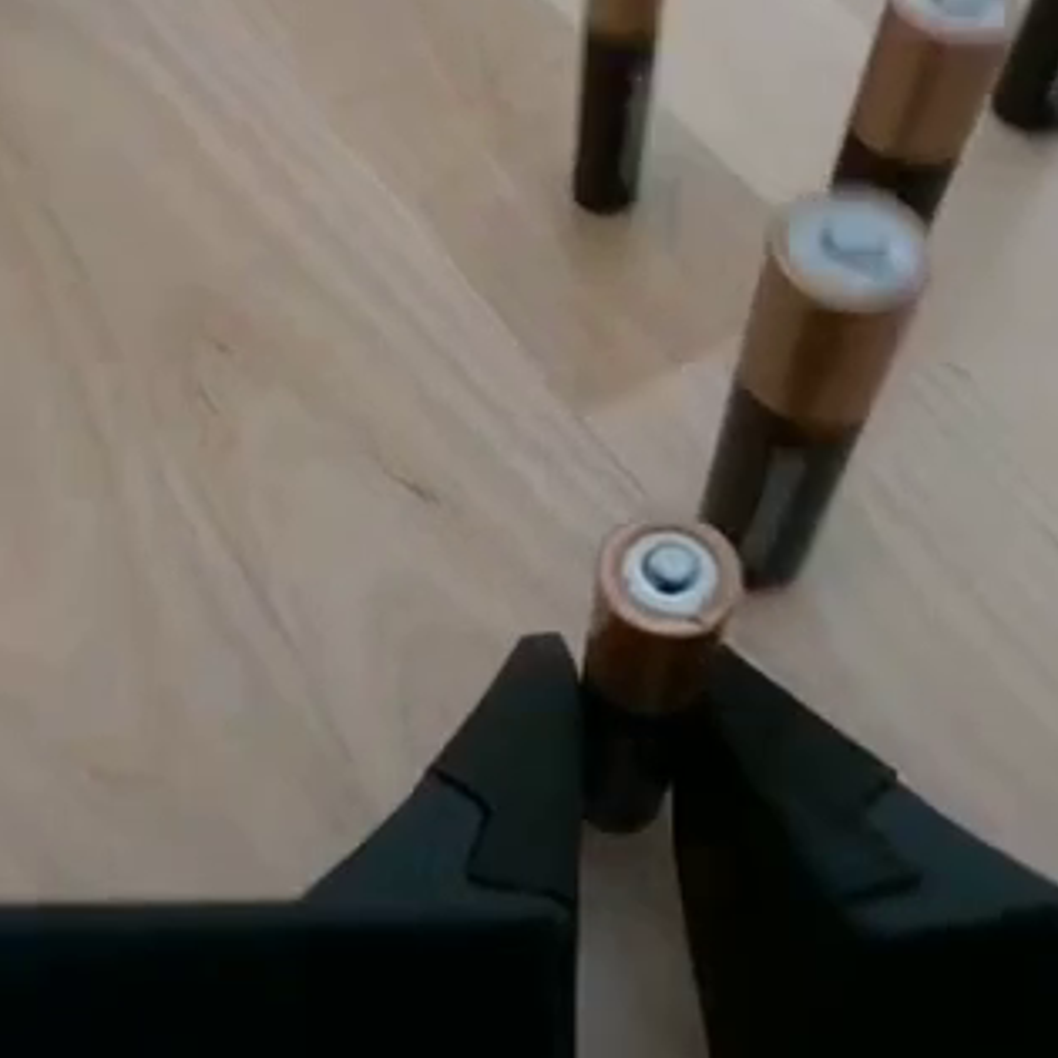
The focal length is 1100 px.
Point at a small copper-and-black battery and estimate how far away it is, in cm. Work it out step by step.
Position in the image: (844, 270)
Edges: (738, 370), (872, 404)
Apparent size = √((872 - 738)² + (404 - 370)²) = 138 px
True size ≈ 1.2 cm
Depth = focal length · true size / apparent size = 1100 · 1.2 / 138 = 9.6 cm
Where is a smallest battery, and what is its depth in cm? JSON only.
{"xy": [629, 82], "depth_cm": 14.2}
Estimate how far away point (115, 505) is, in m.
0.13
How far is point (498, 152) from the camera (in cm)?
16.7
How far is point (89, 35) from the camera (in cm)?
18.2
